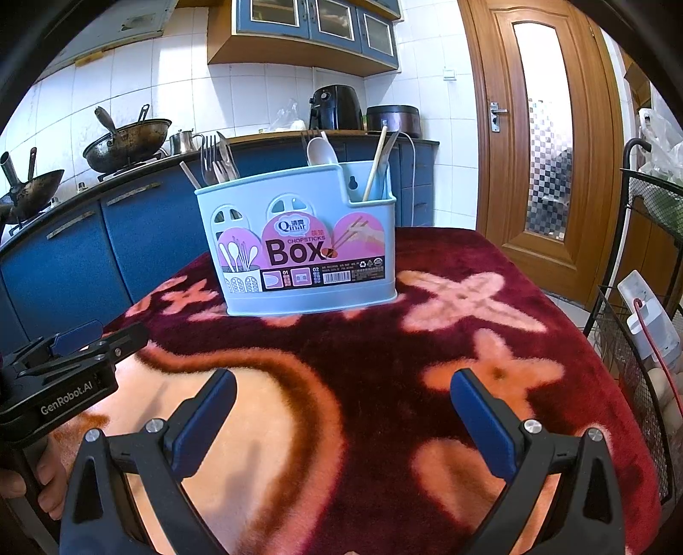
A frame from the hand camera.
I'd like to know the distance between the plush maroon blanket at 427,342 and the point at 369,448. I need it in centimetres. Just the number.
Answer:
10.0
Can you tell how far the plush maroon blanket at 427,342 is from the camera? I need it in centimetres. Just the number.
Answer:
19.6
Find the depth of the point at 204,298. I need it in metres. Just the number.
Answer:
0.309
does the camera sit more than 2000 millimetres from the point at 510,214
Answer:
No
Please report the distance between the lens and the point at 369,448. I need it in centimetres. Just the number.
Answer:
12.4
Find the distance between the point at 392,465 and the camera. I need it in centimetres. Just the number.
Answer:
11.3
